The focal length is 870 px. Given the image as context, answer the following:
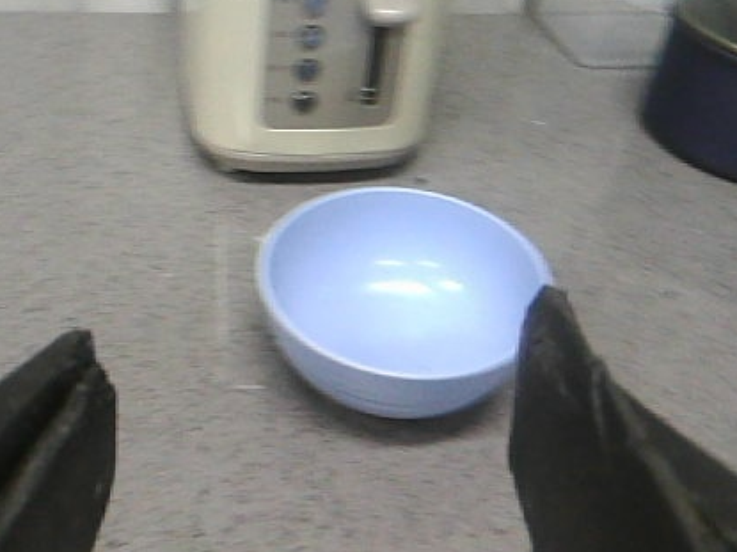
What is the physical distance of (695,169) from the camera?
0.605 metres

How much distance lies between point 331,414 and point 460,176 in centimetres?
22.4

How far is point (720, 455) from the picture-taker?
0.412 meters

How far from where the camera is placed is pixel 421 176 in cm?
56.7

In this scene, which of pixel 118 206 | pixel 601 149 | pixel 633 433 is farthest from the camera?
pixel 601 149

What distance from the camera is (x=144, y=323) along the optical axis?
0.438m

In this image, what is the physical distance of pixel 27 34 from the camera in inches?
26.30

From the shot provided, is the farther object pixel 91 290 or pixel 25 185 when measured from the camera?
pixel 25 185

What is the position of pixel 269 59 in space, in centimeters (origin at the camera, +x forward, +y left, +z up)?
(47.9, 5.6, 12.1)

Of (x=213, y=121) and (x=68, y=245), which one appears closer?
(x=68, y=245)

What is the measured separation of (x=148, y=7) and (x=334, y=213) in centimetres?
38.4

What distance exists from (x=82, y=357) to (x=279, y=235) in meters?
0.314

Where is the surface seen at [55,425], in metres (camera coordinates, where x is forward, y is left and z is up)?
(0.095, 0.034, -0.016)

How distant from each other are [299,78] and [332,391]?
0.651 feet

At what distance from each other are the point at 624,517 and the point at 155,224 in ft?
1.439

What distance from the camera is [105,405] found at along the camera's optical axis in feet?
0.357

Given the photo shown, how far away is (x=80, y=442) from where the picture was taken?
0.101 meters

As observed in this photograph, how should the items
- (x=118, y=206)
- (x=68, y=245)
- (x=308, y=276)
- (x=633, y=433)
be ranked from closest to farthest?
(x=633, y=433) < (x=308, y=276) < (x=68, y=245) < (x=118, y=206)

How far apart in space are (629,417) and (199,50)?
17.74 inches

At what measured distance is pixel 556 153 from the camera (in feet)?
1.987

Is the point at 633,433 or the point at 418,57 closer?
the point at 633,433

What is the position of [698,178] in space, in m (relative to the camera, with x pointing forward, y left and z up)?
(0.598, -0.223, 0.067)

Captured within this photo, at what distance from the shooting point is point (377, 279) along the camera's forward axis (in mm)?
455
